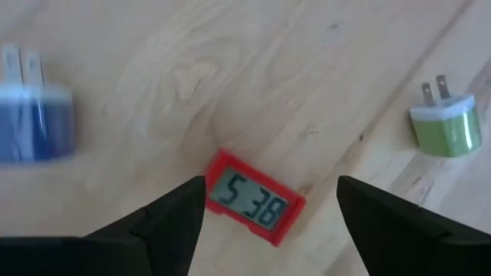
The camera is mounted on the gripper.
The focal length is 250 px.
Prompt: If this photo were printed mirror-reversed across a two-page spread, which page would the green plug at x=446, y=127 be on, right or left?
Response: left

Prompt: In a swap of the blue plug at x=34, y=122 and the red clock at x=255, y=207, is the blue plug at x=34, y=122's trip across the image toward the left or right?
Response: right

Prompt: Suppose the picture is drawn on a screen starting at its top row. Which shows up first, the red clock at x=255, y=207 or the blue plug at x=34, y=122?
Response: the blue plug

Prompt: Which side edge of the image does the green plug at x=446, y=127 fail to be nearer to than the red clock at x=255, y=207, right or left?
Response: left

